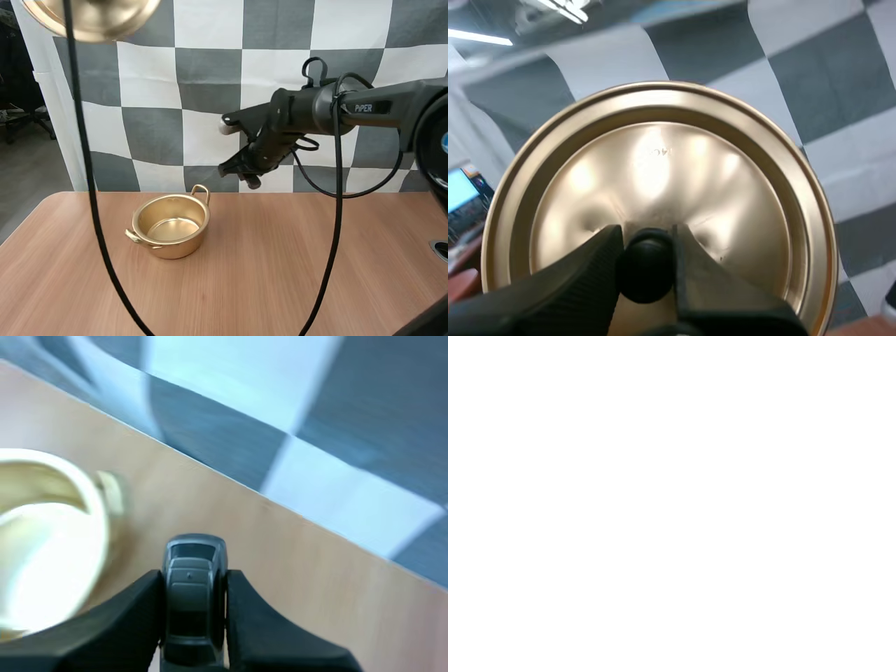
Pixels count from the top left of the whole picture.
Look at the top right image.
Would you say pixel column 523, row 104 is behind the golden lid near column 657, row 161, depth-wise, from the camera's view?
Yep
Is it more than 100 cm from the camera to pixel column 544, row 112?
Nope
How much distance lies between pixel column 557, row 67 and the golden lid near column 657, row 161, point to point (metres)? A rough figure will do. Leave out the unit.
0.39
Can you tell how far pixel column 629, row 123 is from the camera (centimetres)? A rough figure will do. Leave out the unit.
15
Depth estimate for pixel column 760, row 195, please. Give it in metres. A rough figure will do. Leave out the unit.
0.14
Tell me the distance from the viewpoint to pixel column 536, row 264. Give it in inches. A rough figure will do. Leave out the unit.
6
